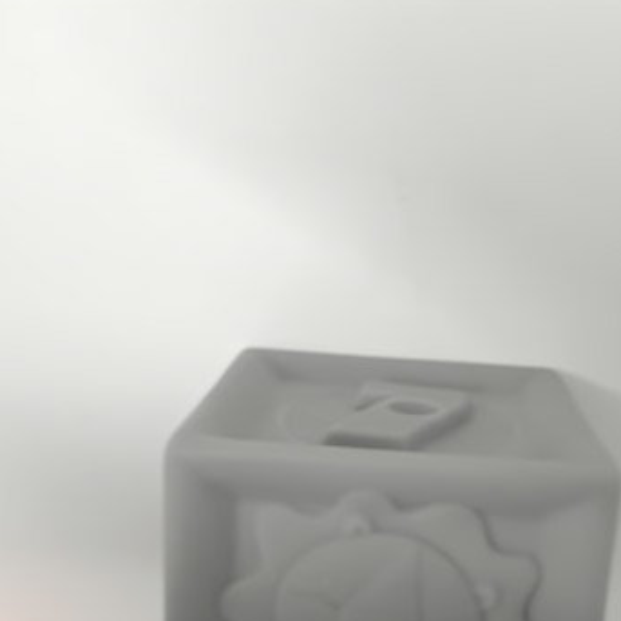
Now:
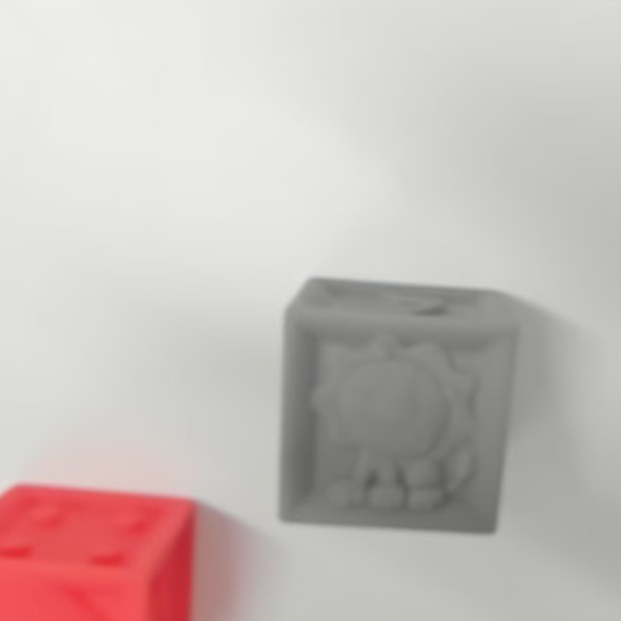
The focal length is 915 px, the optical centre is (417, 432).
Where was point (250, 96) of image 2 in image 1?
[136, 45]
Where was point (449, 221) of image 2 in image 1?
[477, 257]
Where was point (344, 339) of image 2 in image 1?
[285, 497]
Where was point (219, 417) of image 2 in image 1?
[104, 570]
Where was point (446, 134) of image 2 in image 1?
[472, 110]
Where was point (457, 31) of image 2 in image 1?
out of view
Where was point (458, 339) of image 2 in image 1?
[505, 496]
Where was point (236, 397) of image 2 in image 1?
[129, 538]
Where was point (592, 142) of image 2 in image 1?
out of view
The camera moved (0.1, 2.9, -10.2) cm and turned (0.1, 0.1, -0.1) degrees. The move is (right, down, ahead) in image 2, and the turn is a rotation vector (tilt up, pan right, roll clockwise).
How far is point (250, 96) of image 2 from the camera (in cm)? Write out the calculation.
Match in image 1: (136, 45)
Lens distortion: small
Corrected for the turn = (136, 45) rotated by (-0.1, -0.1, 0.1) degrees = (135, 46)
Parallax in x = 135 - 250 = -115 px
Pixels from centre = 135 - 417 = -282 px
Depth = (focal length * move right - pixels from centre * move ahead) / parallax = (915 * 0.1 - (-282) * (-10.2)) / (-115) = (91.5 - 2876.4) / (-115) = -2784.9 / (-115) = 24.2 cm
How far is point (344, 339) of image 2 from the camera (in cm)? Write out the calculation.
Match in image 1: (285, 497)
Lens distortion: small
Corrected for the turn = (285, 497) rotated by (-0.1, -0.1, 0.1) degrees = (283, 498)
Parallax in y = 498 - 339 = 159 px
Pixels from centre = 498 - 432 = 66 px
Depth = (focal length * move down - pixels from centre * move ahead) / parallax = (915 * 2.9 - 66 * (-10.2)) / 159 = (2653.5 - (-673.2)) / 159 = 3326.7 / 159 = 20.9 cm
